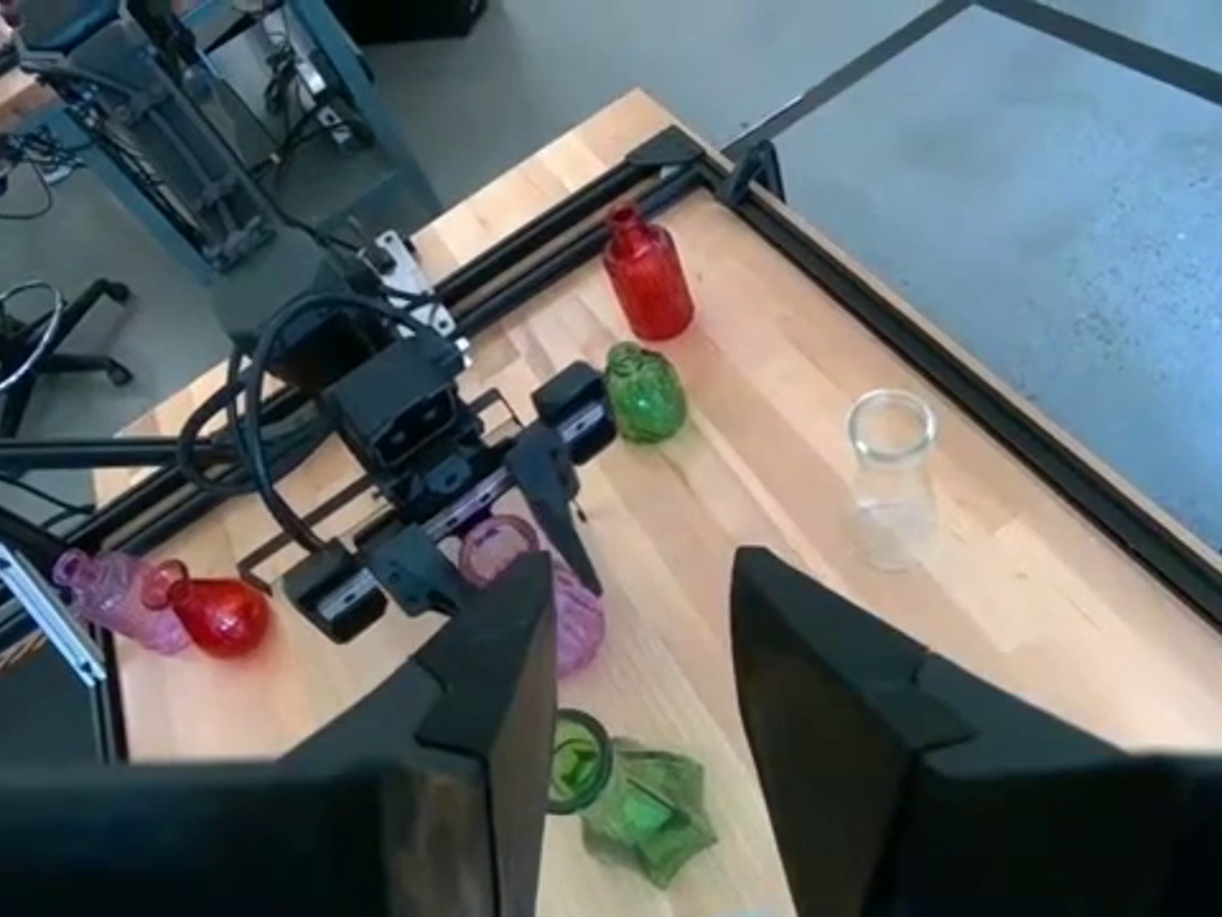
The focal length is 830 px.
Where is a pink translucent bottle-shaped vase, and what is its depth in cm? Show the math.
Location: (103, 576)
Opposite edges: (110, 630), (141, 563)
Apparent size = √((141 − 110)² + (630 − 563)²) = 74 px
Physical size ≈ 6.3 cm
Depth = focal length × physical size / apparent size = 830 × 6.3 / 74 = 70.7 cm
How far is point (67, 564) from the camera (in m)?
0.674
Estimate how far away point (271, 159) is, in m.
2.513
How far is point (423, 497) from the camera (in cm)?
40.1
